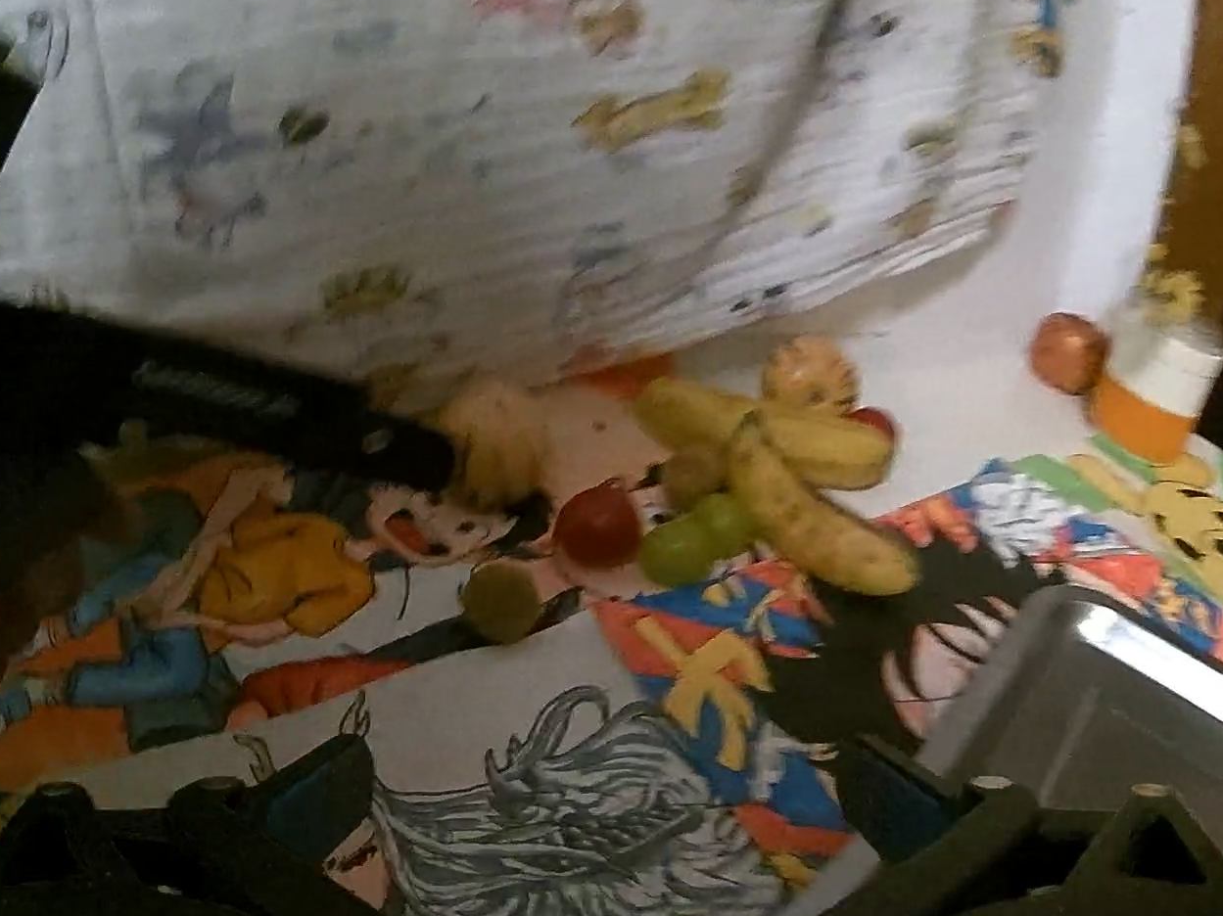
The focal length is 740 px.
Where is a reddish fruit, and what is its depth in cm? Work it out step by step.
Pixel: (598, 528)
Opposite edges: (554, 545), (638, 515)
Span in the image = √((638 − 554)² + (545 − 515)²) = 89 px
Physical span ≈ 3.3 cm
Depth = focal length × physical span / span in the image = 740 × 3.3 / 89 = 27.4 cm
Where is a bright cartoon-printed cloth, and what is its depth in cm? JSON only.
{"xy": [560, 131], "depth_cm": 25.5}
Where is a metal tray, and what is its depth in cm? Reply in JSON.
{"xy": [1088, 701], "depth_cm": 23.2}
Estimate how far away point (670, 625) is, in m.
0.252
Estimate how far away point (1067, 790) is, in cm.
20.2
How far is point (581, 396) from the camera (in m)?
0.368
